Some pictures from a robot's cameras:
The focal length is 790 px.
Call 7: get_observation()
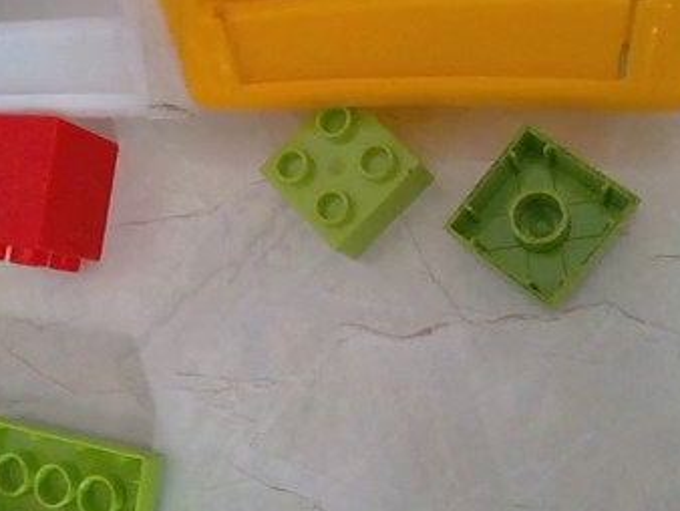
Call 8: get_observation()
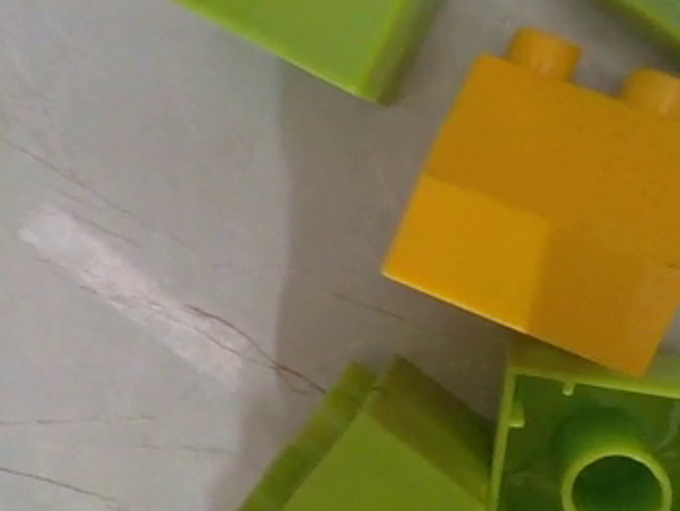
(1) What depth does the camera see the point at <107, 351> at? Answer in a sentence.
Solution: The distance from the camera to the point at <107, 351> comes out to 13.6 centimeters.
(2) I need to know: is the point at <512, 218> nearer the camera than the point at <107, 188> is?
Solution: Yes
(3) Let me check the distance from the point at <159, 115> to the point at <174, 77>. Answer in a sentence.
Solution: In the real scene, the point at <159, 115> and the point at <174, 77> are separated by 0.7 centimeters, point to point.
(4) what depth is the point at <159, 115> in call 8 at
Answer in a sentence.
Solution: Looking through the camera, the point at <159, 115> in call 8 is about 12.9 centimeters away.
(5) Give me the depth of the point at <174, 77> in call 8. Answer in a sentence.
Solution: Seen from the camera, the point at <174, 77> in call 8 lies at a depth of 12.8 centimeters.
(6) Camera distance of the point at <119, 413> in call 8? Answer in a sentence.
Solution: The distance from the camera to the point at <119, 413> in call 8 is 13.7 centimeters.
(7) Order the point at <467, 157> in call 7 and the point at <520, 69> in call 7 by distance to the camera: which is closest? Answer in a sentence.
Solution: Of the point at <467, 157> in call 7 and the point at <520, 69> in call 7, nearest the camera position is the point at <520, 69> in call 7.
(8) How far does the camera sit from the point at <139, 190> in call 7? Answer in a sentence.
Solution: The camera depth at the point at <139, 190> in call 7 is 24.6 centimeters.
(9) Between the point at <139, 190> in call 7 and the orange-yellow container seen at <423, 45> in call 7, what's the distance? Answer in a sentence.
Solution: From the point at <139, 190> in call 7 to the orange-yellow container seen at <423, 45> in call 7 it is 10.7 centimeters.
